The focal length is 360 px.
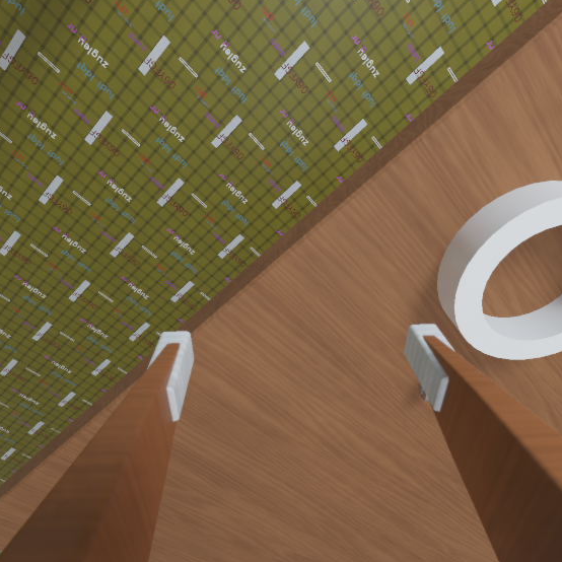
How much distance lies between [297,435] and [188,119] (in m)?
0.862

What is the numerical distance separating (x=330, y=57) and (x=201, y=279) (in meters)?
0.709

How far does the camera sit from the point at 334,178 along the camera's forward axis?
3.303 ft

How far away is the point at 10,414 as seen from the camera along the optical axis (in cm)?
141.6

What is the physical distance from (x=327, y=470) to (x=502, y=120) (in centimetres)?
29.2

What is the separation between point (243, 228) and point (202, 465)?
2.707 feet

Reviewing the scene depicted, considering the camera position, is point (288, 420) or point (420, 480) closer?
point (288, 420)

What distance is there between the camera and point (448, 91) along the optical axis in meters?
0.195

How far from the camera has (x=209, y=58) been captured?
85.5 cm

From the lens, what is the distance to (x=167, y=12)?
80.9 centimetres

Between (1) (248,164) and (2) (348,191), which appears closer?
(2) (348,191)

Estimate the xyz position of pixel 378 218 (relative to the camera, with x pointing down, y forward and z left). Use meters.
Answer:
(-0.035, 0.204, -0.055)

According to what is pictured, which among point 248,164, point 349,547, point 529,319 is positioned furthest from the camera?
point 248,164

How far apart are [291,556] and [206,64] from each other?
3.154ft

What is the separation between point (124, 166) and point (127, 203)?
0.333 feet

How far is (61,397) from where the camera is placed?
54.36 inches

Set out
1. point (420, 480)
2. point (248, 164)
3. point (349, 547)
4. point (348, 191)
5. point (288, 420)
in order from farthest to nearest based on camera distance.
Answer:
1. point (248, 164)
2. point (349, 547)
3. point (420, 480)
4. point (288, 420)
5. point (348, 191)

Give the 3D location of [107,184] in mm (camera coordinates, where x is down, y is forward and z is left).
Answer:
(-267, 991, 479)

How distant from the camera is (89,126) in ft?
3.012

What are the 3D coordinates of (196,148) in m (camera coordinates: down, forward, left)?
(-0.351, 0.955, 0.225)

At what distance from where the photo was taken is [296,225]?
230 mm

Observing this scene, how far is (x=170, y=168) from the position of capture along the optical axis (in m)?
0.978
